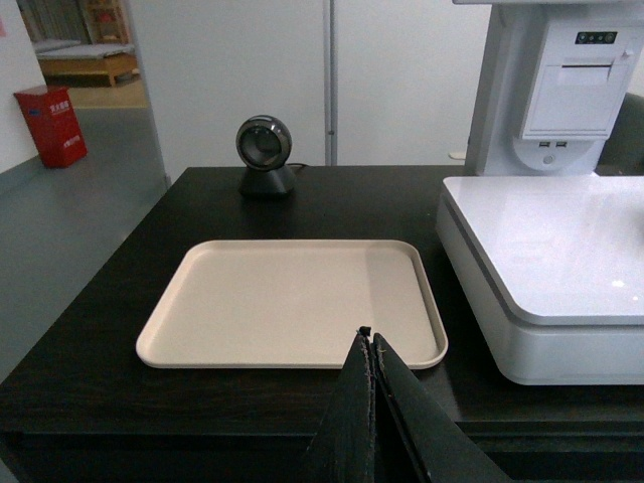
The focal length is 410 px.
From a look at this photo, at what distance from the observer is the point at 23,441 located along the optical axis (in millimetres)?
353

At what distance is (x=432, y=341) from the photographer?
1.326 ft

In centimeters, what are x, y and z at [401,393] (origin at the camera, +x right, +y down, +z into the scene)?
(1.3, 2.7, 7.7)

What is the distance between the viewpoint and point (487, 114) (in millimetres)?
596

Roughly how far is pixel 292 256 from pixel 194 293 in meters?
0.13

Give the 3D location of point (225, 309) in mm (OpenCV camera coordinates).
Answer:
(-119, 65, 453)

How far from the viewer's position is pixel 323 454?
64mm

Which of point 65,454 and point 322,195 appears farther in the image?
point 322,195

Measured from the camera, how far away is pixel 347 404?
0.243 ft

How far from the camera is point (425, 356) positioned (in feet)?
1.27

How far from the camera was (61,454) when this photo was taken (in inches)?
14.12

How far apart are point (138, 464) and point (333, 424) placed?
14.78 inches

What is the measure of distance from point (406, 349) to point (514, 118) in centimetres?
37.8

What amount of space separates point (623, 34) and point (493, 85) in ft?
0.50

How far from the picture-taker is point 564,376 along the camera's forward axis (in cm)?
33.3

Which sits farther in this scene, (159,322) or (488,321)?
(159,322)

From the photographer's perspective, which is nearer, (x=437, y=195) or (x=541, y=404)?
(x=541, y=404)
